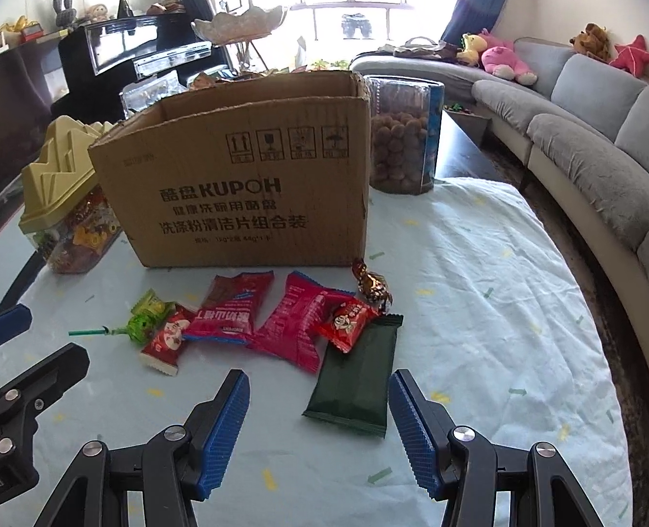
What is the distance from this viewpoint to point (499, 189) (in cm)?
36.4

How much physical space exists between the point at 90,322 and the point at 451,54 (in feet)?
7.814

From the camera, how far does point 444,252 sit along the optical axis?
0.905 ft

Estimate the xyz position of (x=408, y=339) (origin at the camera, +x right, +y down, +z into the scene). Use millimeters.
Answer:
(63, 56, 211)

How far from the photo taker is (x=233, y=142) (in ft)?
0.607

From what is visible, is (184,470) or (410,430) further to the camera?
(410,430)

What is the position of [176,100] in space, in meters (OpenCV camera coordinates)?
(-0.171, -0.197, 0.285)

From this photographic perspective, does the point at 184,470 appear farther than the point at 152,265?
No

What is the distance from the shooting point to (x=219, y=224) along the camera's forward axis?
239 millimetres

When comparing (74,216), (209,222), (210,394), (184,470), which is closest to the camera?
(184,470)

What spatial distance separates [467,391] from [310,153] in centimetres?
19.4

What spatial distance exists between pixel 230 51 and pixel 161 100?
241.5 centimetres

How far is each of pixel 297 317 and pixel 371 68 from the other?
181.3 centimetres

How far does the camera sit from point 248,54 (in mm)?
3104

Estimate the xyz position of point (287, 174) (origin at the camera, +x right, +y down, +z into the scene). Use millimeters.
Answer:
(-26, -63, 202)

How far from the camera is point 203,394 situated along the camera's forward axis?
0.610ft

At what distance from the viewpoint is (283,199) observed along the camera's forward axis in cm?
21.8

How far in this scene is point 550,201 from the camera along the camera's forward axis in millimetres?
1076

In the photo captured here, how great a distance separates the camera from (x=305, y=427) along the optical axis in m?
0.168

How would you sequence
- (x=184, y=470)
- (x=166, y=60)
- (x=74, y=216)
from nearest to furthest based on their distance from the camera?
(x=184, y=470) < (x=74, y=216) < (x=166, y=60)

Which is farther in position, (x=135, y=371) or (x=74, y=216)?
(x=74, y=216)

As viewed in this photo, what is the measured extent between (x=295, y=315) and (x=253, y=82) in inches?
9.87

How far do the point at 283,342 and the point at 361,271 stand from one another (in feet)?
0.304
